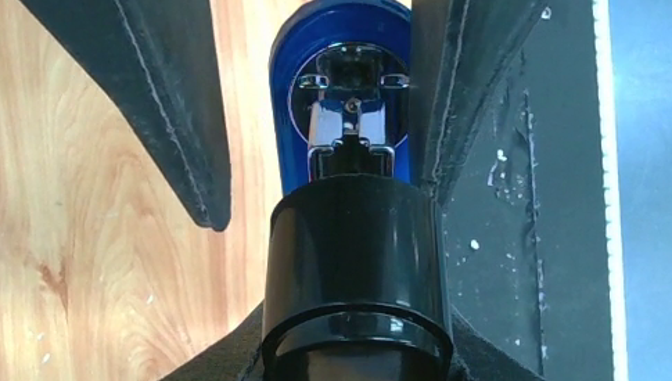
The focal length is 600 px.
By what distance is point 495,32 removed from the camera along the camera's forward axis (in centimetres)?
8.2

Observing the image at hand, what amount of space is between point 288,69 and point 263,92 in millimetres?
201

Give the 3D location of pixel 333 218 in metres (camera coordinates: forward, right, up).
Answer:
(0.087, 0.000, -0.004)

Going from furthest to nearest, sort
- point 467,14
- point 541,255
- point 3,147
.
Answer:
point 541,255 → point 3,147 → point 467,14

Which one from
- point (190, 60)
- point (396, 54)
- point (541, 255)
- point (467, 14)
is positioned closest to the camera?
point (467, 14)

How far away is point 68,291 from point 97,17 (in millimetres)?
245

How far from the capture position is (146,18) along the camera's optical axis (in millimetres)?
81

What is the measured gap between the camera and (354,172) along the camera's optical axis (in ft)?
0.378

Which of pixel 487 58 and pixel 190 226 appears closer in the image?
pixel 487 58

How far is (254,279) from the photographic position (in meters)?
0.317

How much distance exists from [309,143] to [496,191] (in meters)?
0.260

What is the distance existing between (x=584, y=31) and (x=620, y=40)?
0.031m

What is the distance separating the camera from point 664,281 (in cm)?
39.5

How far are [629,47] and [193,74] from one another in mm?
369

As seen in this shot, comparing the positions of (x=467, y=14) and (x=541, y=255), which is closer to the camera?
(x=467, y=14)

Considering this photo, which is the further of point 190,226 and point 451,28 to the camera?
point 190,226

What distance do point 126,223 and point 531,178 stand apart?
0.766 feet

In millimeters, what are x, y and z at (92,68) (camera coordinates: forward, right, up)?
(85, -33, 17)

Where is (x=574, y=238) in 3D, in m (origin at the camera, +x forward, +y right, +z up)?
(0.372, 0.152, -0.031)

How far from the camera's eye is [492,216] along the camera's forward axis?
358 mm

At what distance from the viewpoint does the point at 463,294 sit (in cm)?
35.1

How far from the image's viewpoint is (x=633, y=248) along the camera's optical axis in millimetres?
387

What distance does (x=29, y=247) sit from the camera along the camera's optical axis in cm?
28.6
